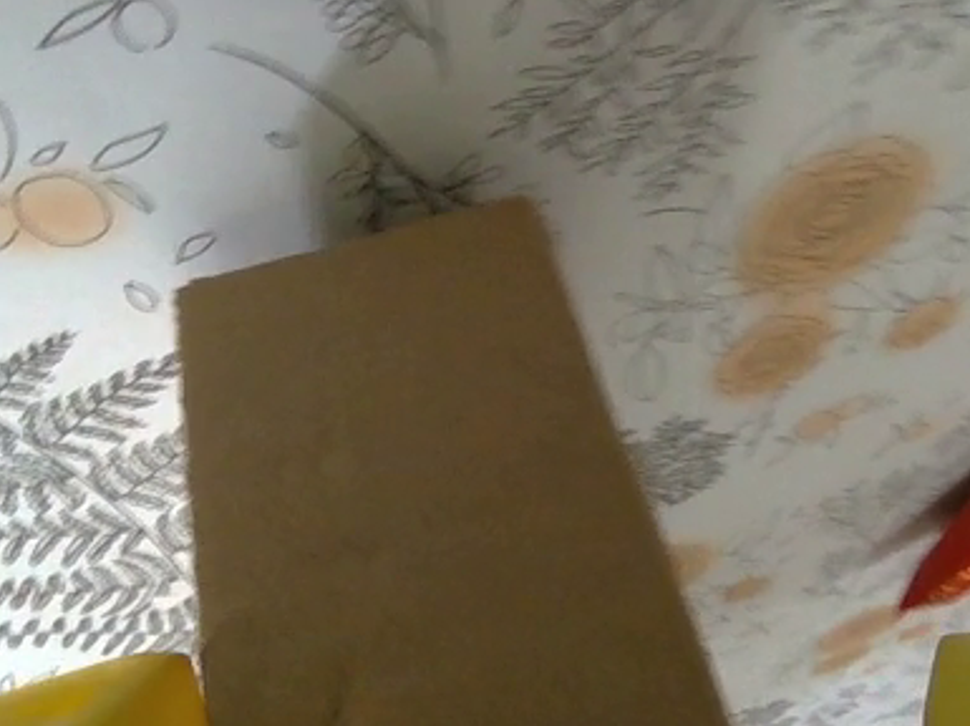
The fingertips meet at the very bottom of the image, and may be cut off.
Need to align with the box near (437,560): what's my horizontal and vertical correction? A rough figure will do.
Relative to where the gripper currently aims, the box near (437,560) lies 13 mm to the left and 9 mm up.
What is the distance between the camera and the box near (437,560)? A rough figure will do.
The box near (437,560) appears at a camera distance of 98 mm.
